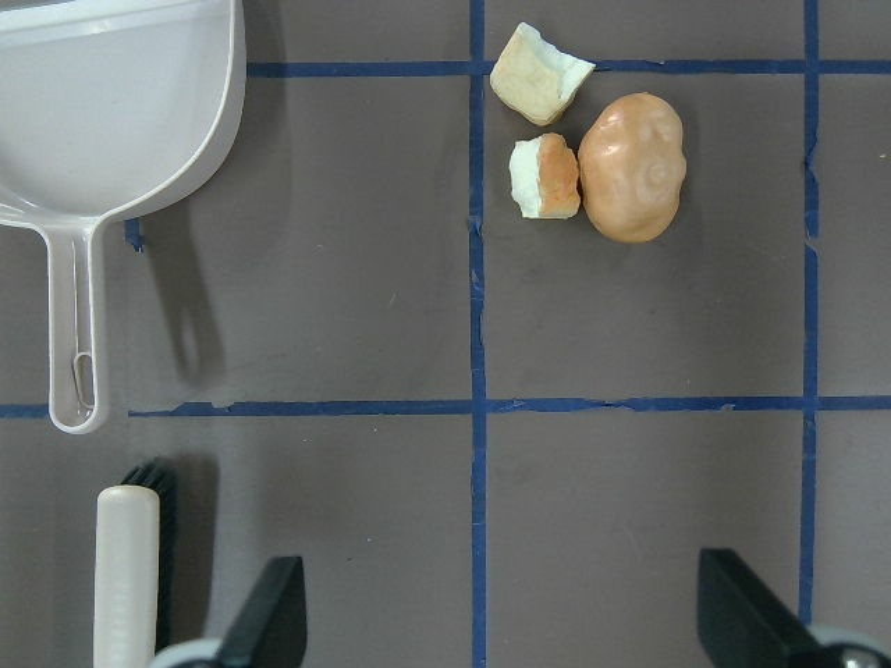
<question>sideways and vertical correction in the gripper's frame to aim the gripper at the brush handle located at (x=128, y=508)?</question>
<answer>Left: 215 millimeters / down: 80 millimeters.</answer>
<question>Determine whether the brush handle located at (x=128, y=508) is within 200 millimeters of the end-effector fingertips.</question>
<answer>No.</answer>
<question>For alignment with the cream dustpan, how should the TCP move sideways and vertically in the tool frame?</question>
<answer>Left: 241 millimeters / up: 194 millimeters.</answer>
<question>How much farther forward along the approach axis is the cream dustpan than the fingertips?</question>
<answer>314 millimeters.</answer>
